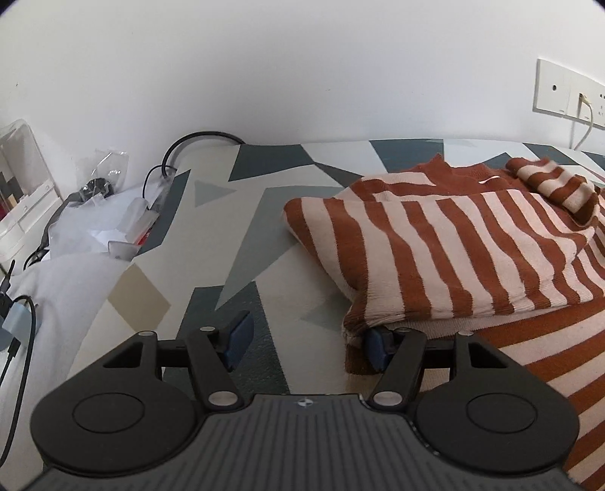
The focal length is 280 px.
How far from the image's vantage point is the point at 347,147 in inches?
13.81

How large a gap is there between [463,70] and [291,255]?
34.9cm

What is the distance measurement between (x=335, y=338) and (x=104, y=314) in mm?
198

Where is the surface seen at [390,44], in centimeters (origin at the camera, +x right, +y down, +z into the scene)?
(10.9, -26.3, 27.6)

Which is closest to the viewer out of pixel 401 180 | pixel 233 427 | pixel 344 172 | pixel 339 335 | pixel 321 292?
pixel 233 427

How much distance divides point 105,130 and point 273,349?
0.44 metres

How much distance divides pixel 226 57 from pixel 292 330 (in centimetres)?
33.9

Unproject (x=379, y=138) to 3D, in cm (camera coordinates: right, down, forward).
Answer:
(10.6, -15.9, 36.8)

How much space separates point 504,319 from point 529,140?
39.4 centimetres

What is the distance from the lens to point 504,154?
305mm

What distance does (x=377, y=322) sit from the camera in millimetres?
127

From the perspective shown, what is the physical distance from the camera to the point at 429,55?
27.9 centimetres

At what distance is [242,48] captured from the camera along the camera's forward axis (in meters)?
0.29

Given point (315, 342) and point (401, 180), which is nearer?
point (315, 342)

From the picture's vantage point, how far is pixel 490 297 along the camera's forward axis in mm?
134

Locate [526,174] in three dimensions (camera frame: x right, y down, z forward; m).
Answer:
(0.244, -0.084, 0.229)

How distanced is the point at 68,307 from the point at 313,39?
40.8 centimetres

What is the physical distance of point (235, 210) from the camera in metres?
0.29

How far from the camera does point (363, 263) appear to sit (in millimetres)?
161

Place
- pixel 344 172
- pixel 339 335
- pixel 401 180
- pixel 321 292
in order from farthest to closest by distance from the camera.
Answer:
pixel 344 172
pixel 401 180
pixel 321 292
pixel 339 335

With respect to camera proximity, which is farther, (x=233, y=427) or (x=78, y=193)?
(x=78, y=193)

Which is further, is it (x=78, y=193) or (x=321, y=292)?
(x=78, y=193)

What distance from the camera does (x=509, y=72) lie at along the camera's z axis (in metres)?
0.27
